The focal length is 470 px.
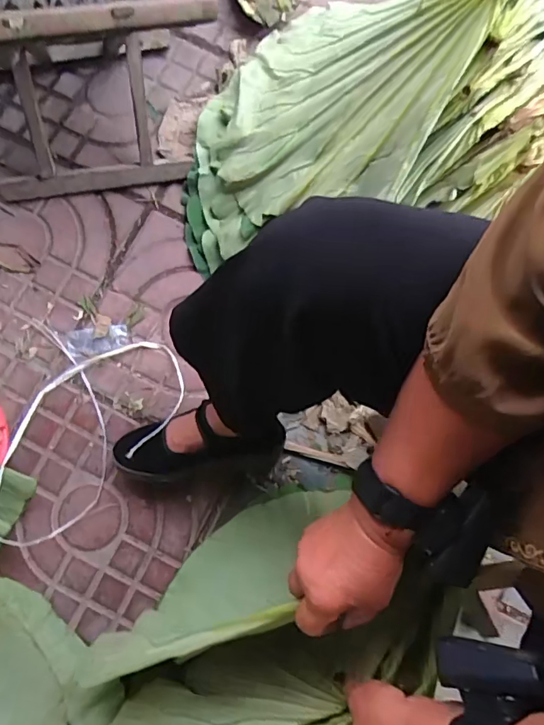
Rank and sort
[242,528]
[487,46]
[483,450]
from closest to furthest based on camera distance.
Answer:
[483,450] → [487,46] → [242,528]

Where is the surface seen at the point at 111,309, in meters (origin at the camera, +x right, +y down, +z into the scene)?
(-0.256, -0.084, 0.718)

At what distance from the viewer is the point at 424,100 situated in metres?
0.534

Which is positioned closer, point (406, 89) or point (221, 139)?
point (406, 89)

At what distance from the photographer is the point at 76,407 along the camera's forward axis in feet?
2.227

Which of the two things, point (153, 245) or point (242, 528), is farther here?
point (153, 245)

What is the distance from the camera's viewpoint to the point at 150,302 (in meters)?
0.731

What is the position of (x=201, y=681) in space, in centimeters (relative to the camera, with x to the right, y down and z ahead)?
(-9.1, 39.4, 57.4)

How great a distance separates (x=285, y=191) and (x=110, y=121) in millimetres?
373

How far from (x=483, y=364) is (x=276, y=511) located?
0.467 meters

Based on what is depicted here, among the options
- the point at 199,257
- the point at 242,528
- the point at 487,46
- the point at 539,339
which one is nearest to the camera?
the point at 539,339

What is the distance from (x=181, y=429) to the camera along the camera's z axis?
0.643 metres

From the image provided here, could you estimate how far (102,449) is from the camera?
2.204 ft

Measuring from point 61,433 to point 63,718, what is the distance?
0.374m

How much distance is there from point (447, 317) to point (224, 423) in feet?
1.116

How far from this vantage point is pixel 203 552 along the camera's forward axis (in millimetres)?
660

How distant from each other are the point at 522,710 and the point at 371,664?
193 mm

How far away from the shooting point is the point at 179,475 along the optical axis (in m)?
0.630

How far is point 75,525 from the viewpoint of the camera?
0.643 metres

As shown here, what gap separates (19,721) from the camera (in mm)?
570

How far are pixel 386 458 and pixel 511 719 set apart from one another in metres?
0.183

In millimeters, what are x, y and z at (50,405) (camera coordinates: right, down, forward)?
(-336, 64, 673)
